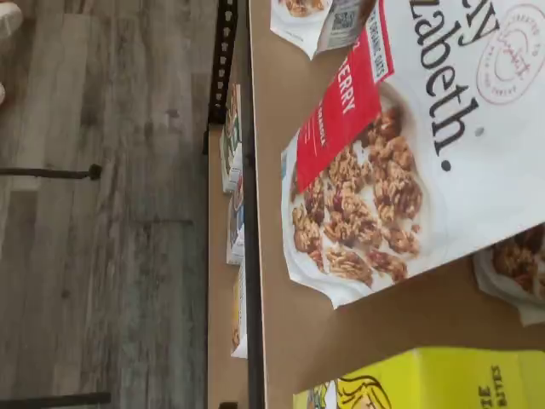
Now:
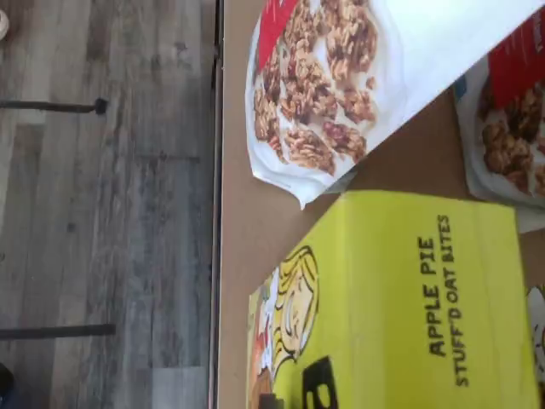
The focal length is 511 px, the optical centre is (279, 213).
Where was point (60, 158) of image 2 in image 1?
[55, 225]
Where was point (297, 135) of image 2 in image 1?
[340, 254]
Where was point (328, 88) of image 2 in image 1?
[374, 224]
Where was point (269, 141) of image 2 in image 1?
[309, 253]
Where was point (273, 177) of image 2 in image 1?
[309, 282]
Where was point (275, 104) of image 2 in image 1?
[318, 225]
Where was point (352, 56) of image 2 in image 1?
[399, 205]
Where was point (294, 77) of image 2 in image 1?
[339, 209]
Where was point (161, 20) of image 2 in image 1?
[153, 89]
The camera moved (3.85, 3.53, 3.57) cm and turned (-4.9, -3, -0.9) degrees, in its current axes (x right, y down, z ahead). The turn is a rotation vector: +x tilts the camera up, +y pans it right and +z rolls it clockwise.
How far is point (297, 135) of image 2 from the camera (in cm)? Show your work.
Match in image 1: (340, 254)
Lens distortion: small
Without the rotation = (340, 254) rotated by (4.9, 3, 0.9) degrees = (367, 212)
Shift in y = 212 - 135 = 77 px
Pixels from centre = 212 - 213 = -1 px
Depth = (focal length × move down - pixels from centre × move ahead) / shift = (511 × 3.53 - (-1) × 3.57) / 77 = (1803.83 - (-3.57)) / 77 = 1807.4 / 77 = 23.5 cm
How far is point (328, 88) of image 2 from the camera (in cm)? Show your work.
Match in image 1: (374, 224)
Lens distortion: small
Without the rotation = (374, 224) rotated by (4.9, 3, 0.9) degrees = (402, 182)
Shift in y = 182 - 88 = 94 px
Pixels from centre = 182 - 213 = -31 px
Depth = (focal length × move down - pixels from centre × move ahead) / shift = (511 × 3.53 - (-31) × 3.57) / 94 = (1803.83 - (-110.67)) / 94 = 1914.5 / 94 = 20.4 cm
